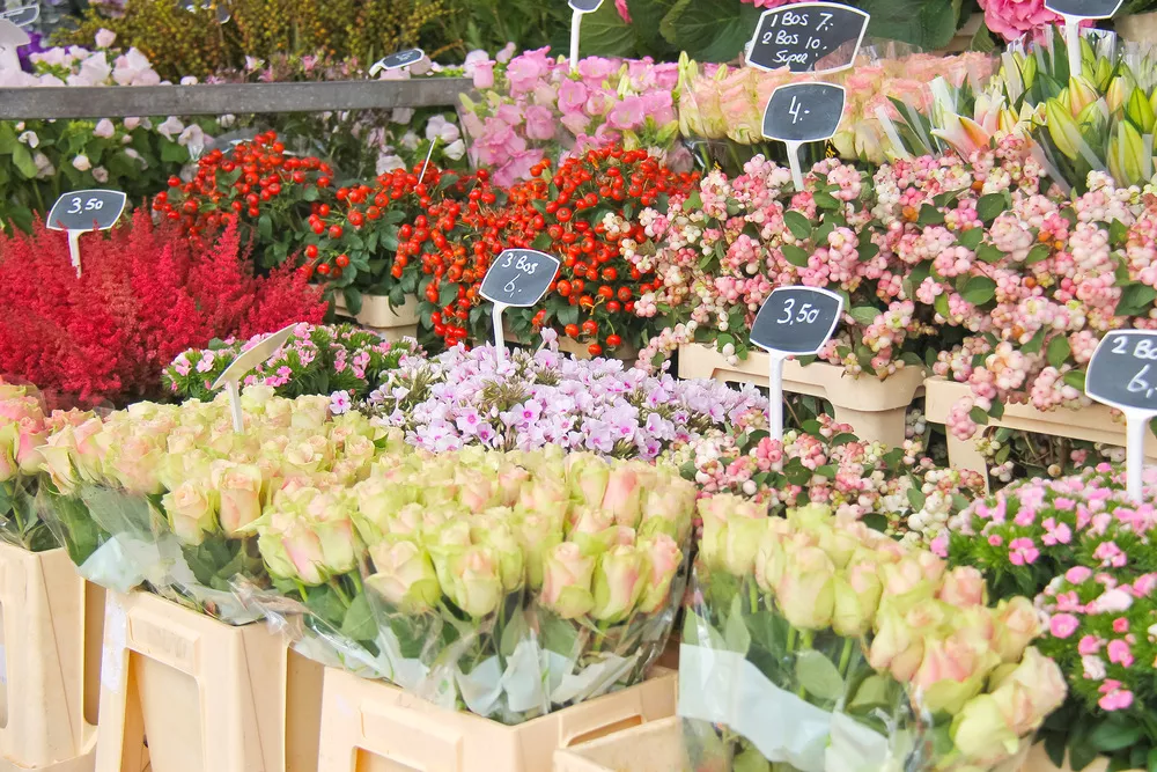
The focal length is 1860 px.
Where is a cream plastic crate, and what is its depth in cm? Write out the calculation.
Position in the image: (823, 382)
Edge pixels: (679, 354), (906, 407)
Span in pixels = √((906 - 679)² + (407 - 354)²) = 233 px
Physical span ≈ 25.8 cm
Distance = focal length × physical span / span in pixels = 1860 × 25.8 / 233 = 206.0 cm
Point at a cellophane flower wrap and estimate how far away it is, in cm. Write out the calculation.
Position in the image: (501, 576)
Edge pixels: (275, 580), (685, 570)
Span in pixels = √((685 - 275)² + (580 - 570)²) = 410 px
Physical span ≈ 36.2 cm
Distance = focal length × physical span / span in pixels = 1860 × 36.2 / 410 = 164.2 cm
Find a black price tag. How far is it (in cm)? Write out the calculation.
Position in the image: (797, 321)
Edge pixels: (751, 337), (842, 303)
Span in pixels = √((842 - 751)² + (337 - 303)²) = 97 px
Physical span ≈ 9.9 cm
Distance = focal length × physical span / span in pixels = 1860 × 9.9 / 97 = 189.8 cm
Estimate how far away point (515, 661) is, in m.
1.62
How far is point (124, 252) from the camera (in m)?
2.54
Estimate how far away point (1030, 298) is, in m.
1.81
